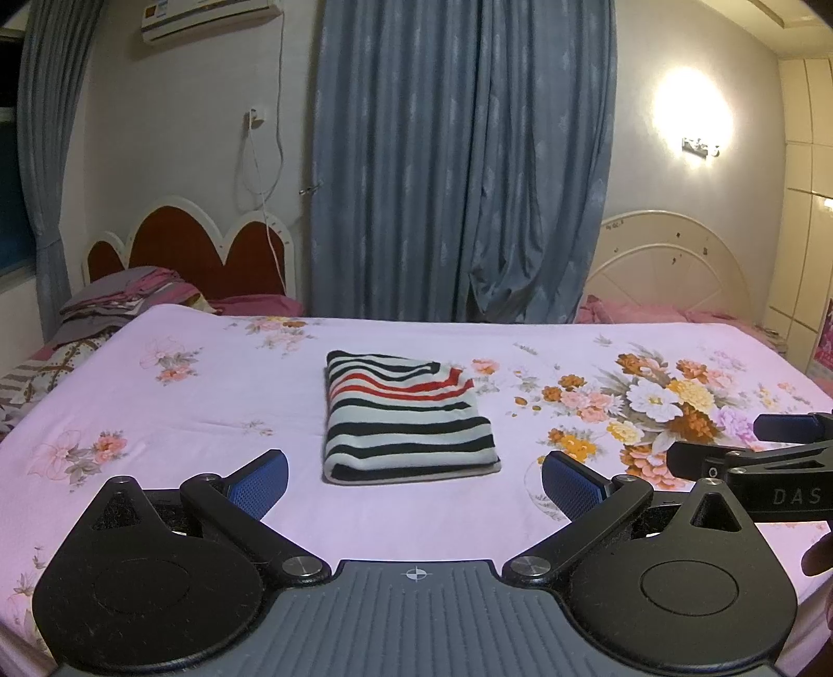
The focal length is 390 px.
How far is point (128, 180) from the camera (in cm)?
161.9
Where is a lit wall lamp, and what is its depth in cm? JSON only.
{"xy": [698, 146], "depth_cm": 169.1}
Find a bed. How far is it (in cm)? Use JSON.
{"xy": [182, 417], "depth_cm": 52.8}
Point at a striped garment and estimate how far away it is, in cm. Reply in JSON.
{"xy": [404, 417], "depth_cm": 51.4}
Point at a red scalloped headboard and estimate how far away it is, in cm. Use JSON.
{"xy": [193, 250], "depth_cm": 179.2}
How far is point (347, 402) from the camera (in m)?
0.52
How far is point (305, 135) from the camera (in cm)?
167.4
